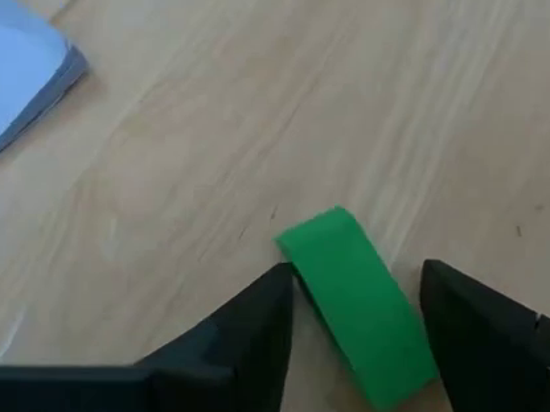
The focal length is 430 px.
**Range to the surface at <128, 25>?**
Roughly 15.0 cm

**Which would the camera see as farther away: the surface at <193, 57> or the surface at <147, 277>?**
The surface at <193, 57>

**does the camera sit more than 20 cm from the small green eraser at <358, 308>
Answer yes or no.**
No

